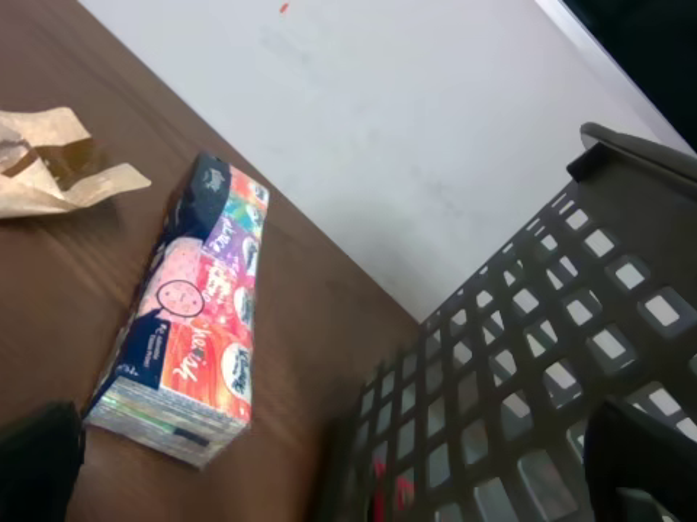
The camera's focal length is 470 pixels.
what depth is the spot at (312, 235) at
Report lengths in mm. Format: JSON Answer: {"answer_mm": 608}
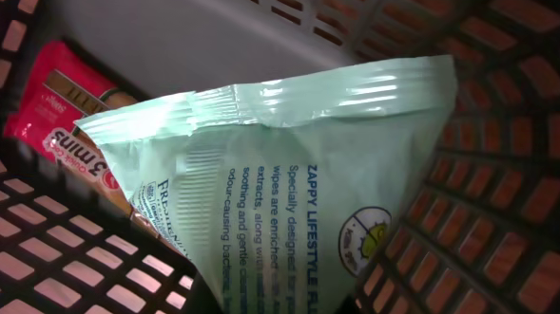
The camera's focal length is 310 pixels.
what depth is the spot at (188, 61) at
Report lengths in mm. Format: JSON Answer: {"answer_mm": 274}
